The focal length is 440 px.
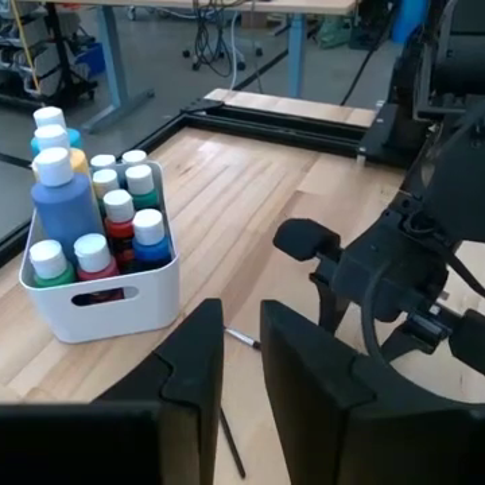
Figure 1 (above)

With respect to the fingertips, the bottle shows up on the left side of the frame.
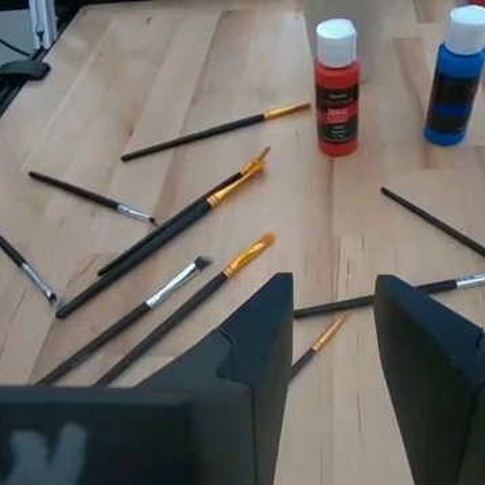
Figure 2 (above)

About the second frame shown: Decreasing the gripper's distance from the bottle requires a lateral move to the right.
